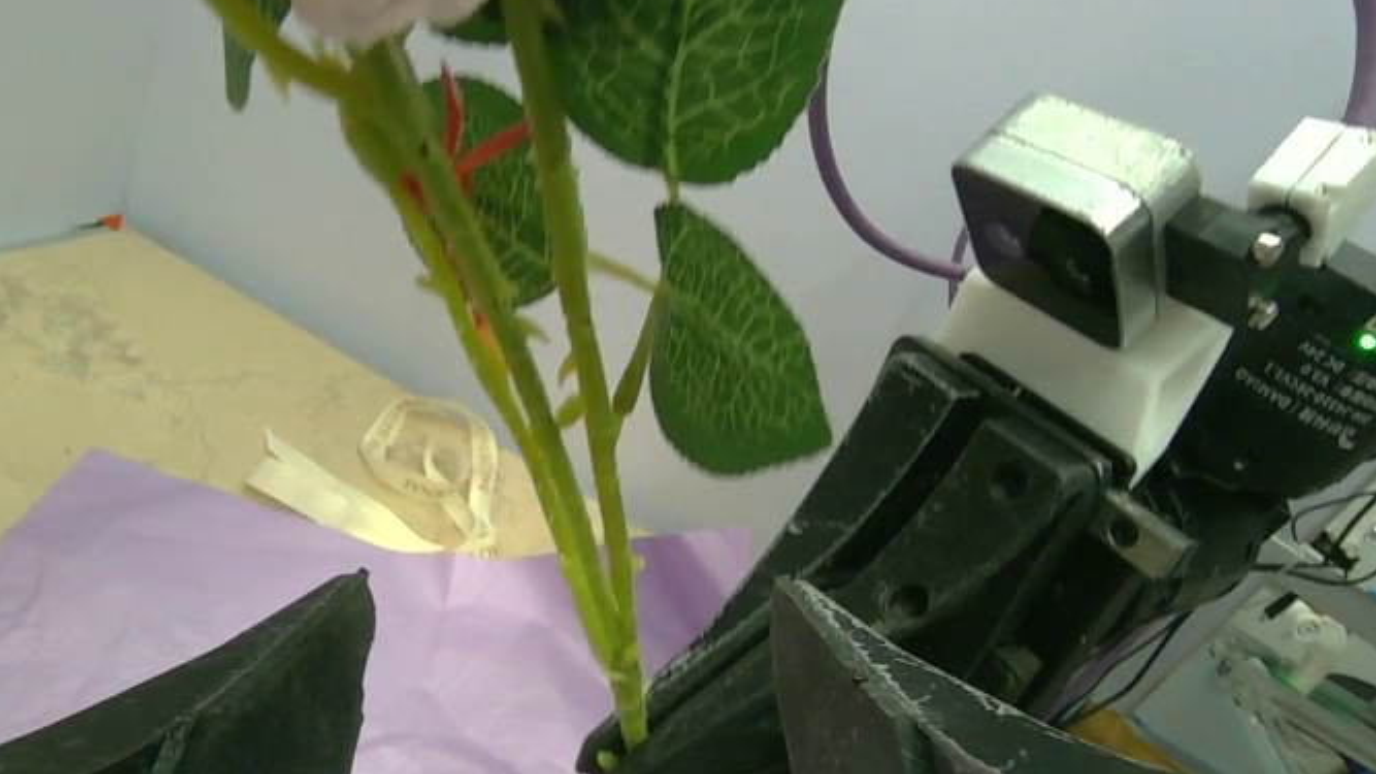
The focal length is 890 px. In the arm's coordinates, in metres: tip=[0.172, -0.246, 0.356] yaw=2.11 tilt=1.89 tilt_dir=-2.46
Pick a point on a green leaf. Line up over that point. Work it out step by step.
Green leaf: at (692, 54)
Going straight down, the gripper lands: below the picture
Gap right in the picture ≈ -0.018 m
Gap up in the picture ≈ 0.007 m
Picture right, in the arm's axes = (cos(yaw), sin(yaw)) = (cos(2.11), sin(2.11)) = (-0.513, 0.858)
Picture up, in the arm's axes = (-sin(yaw), cos(yaw)) = (-0.858, -0.513)
Move = gap right × picture right + gap up × picture up = -0.018 × (-0.513, 0.858) + 0.007 × (-0.858, -0.513) = (0.003, -0.019) m
Goal = tip + move = (0.172, -0.246) + (0.003, -0.019) = (0.175, -0.265) m
Distance to move = √(0.003² + (-0.019)²) = 0.019 m
Already lined up (within 0.02 m)? 0.019 < 0.02, so yes
